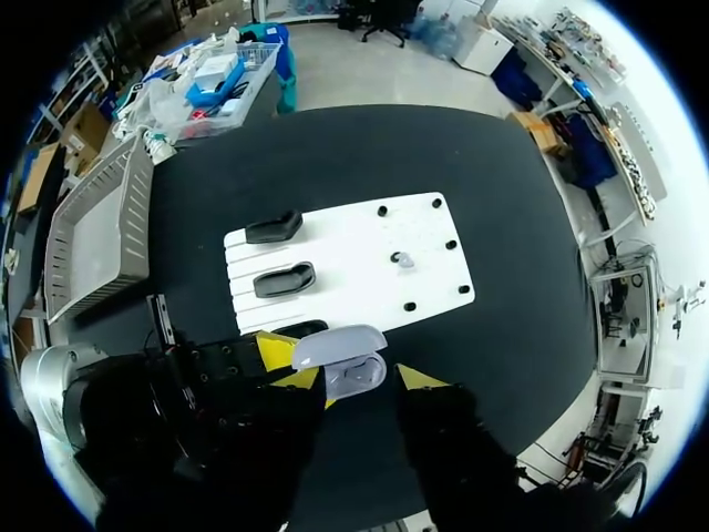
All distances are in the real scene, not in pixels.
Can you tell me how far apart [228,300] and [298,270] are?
0.341 feet

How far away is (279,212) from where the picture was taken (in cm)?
27.5

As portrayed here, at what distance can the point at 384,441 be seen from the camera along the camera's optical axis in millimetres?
253

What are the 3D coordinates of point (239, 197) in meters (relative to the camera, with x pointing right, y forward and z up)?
(-0.160, 0.271, 0.108)

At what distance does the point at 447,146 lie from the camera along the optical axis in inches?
13.05

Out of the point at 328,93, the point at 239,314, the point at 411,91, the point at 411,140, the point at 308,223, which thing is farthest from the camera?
the point at 411,91

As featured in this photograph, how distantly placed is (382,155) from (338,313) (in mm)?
232

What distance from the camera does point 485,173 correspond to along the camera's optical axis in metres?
0.336

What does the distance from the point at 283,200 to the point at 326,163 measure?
0.080m

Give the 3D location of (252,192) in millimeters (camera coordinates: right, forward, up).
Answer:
(-143, 274, 115)

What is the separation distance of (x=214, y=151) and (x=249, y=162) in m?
0.077

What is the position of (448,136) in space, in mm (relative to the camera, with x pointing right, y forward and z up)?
(156, 337, 250)

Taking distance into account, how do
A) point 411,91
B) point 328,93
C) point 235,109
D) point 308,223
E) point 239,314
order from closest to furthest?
point 239,314, point 308,223, point 235,109, point 328,93, point 411,91

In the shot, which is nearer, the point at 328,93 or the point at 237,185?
the point at 237,185

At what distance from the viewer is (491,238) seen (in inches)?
12.40

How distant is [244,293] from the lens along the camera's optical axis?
24.8cm

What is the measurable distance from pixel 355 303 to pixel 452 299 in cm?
12.6

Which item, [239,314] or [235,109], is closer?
[239,314]

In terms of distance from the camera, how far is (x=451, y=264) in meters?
0.290

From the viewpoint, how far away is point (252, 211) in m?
0.271

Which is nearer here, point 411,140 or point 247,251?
point 247,251

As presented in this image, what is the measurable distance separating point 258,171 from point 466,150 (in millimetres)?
345

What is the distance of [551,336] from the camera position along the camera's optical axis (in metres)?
0.316
